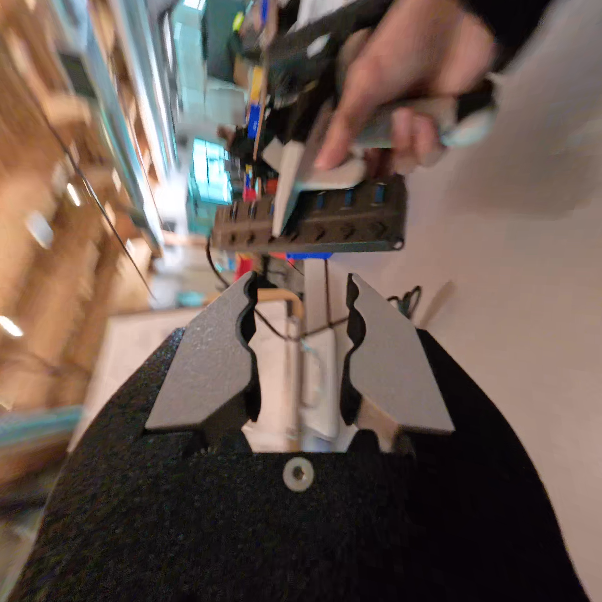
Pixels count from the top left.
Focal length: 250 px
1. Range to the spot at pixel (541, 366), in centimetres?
19.2 cm
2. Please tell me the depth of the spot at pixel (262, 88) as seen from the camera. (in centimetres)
272.5 cm
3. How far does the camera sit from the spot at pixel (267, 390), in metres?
0.460 m
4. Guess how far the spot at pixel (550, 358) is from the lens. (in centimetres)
18.7 cm
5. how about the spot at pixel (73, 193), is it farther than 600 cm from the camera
Nope
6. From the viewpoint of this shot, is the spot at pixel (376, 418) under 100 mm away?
Yep
